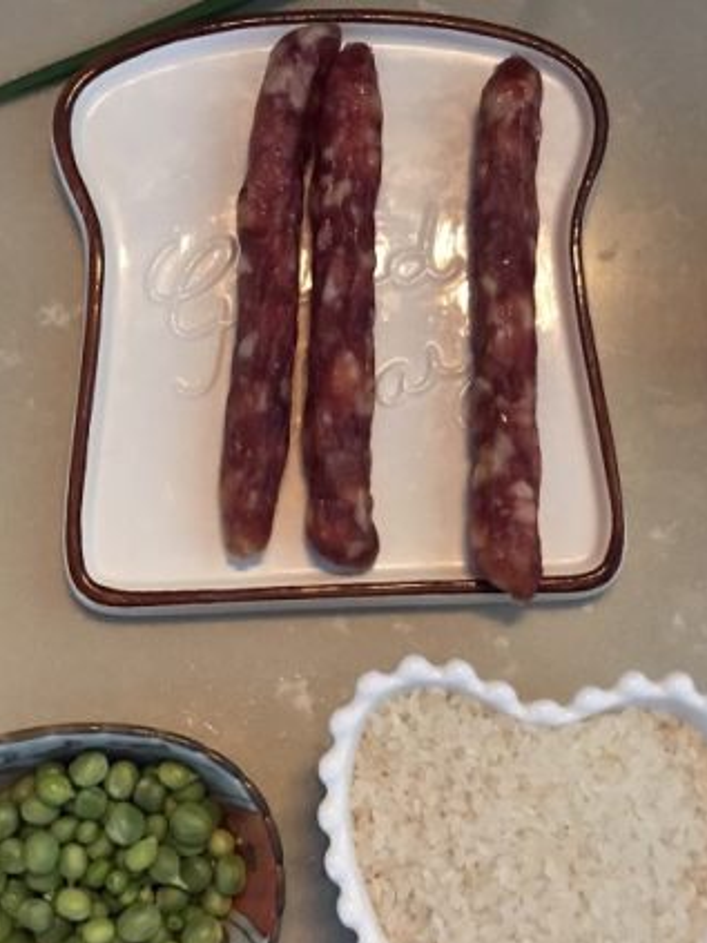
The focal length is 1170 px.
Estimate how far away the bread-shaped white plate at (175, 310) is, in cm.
36.3
